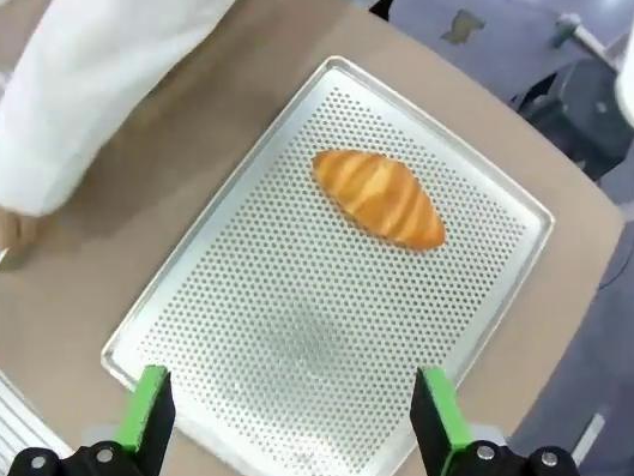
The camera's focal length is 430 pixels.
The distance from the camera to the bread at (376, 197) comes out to 386 millimetres.
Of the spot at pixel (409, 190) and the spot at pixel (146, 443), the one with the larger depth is the spot at pixel (409, 190).
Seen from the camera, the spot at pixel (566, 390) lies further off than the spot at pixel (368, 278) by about 883 millimetres.
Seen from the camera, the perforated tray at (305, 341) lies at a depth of 411 millimetres.
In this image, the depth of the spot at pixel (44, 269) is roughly 410 millimetres.
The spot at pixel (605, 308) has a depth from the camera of 1352 millimetres.
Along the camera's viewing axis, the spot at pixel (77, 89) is 254 millimetres out.
